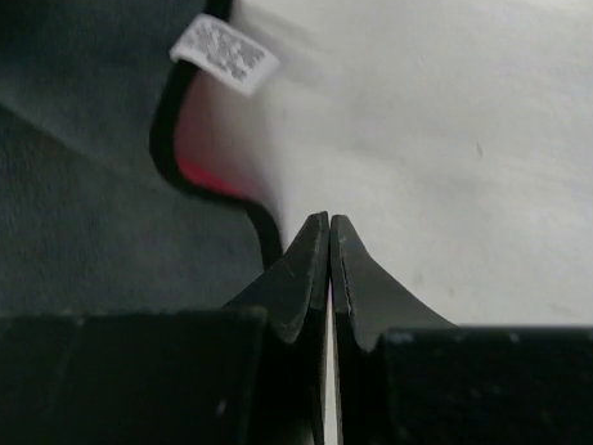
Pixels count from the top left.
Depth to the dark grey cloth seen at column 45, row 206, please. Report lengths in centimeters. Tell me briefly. 21.8 centimetres from the camera.
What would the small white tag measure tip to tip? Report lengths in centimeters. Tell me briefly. Looks like 3.7 centimetres.
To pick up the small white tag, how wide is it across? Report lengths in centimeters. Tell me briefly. 2.0 centimetres, roughly.
